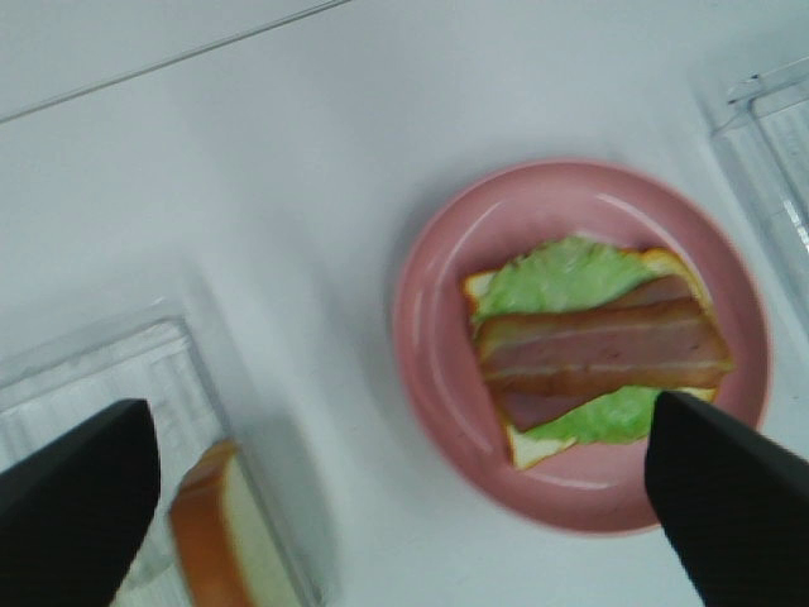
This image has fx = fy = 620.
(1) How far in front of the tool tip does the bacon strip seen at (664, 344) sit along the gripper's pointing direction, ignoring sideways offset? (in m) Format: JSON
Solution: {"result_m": 0.20}
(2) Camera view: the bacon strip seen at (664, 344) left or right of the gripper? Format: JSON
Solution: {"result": "right"}
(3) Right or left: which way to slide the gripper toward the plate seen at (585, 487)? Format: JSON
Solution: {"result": "right"}
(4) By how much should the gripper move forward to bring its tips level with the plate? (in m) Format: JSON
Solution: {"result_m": 0.18}
